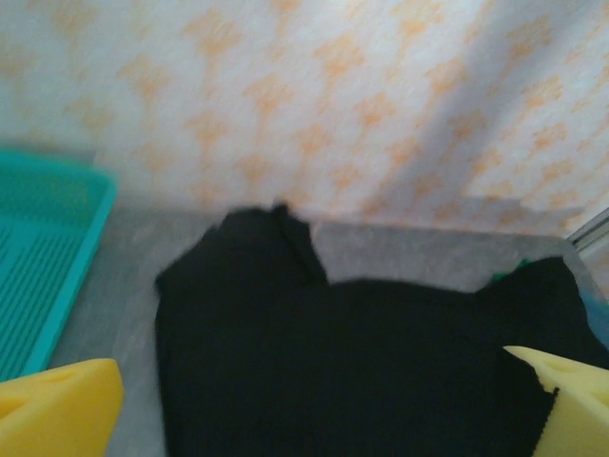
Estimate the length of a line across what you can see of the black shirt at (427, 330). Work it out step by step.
True span ≈ 58.9 cm
Edge pixels: (156, 330), (590, 330)
Span in the image = 590 - 156 = 434 px
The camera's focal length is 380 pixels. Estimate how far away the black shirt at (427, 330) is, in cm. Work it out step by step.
Distance from the camera = focal length · true span / span in the image = 380 · 58.9 / 434 = 51.6 cm
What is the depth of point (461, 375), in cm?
50.4
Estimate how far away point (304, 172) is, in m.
0.565
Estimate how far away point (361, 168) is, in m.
0.566
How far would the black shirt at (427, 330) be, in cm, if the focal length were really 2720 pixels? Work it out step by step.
Distance from the camera = focal length · true span / span in the image = 2720 · 58.9 / 434 = 369.1 cm
